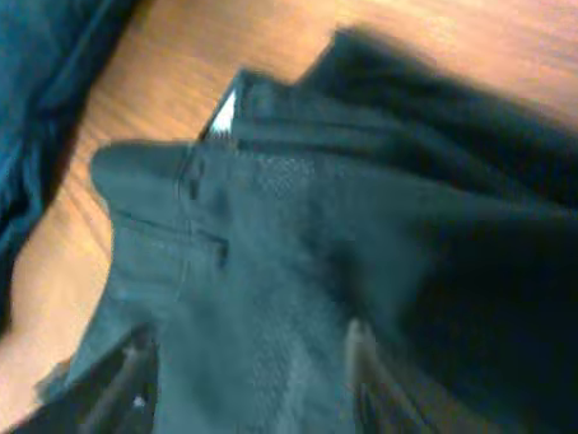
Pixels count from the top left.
Question: In 3D, how far are the fingertips from the black cloth at (381, 231)?
Answer: 8.6 cm

